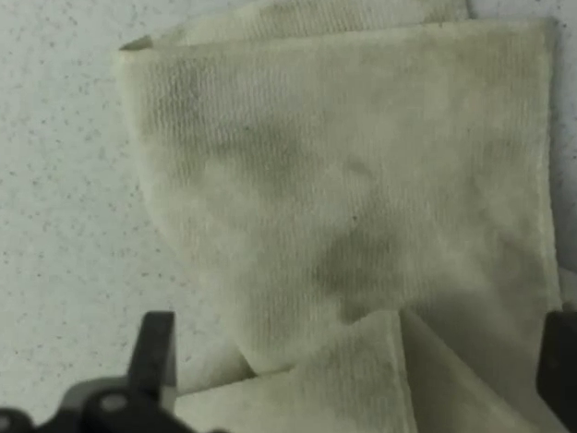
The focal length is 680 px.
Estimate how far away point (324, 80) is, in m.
0.251
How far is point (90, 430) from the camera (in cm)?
11.1
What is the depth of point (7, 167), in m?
0.277
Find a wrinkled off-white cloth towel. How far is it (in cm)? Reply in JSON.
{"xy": [337, 108], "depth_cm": 25.4}
